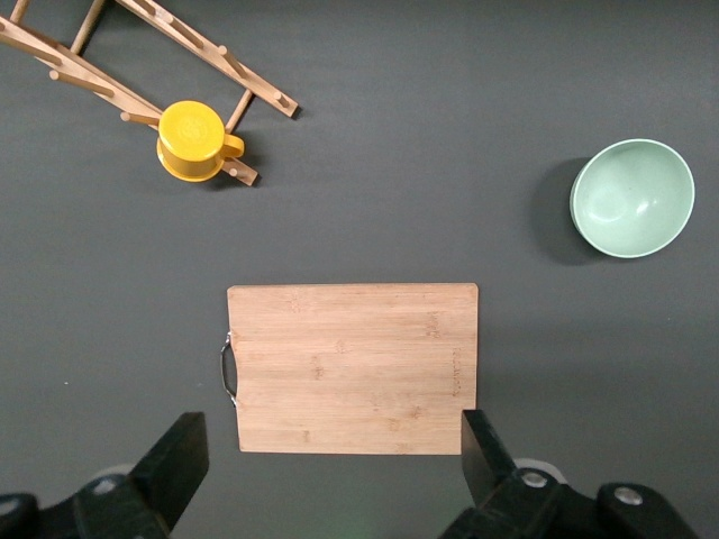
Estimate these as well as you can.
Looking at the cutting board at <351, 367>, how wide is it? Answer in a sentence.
The real-world width of the cutting board at <351, 367> is close to 325 millimeters.

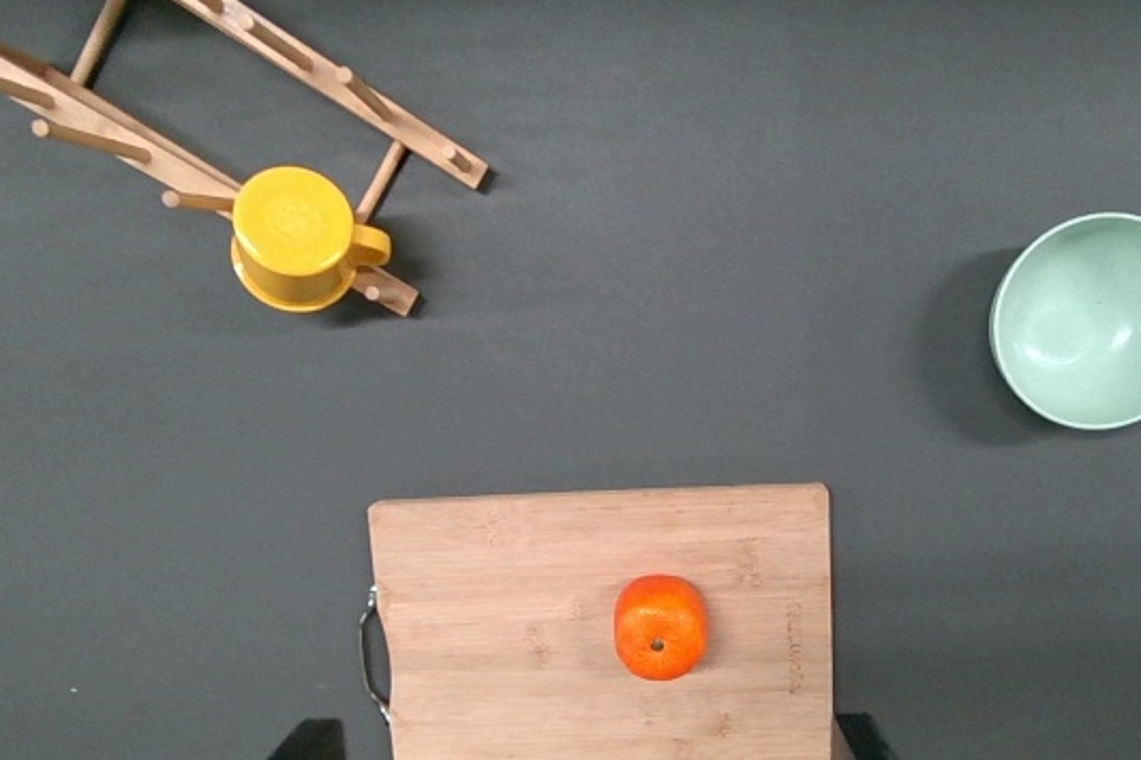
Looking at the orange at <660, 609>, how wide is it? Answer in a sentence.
The real-world width of the orange at <660, 609> is close to 60 millimeters.

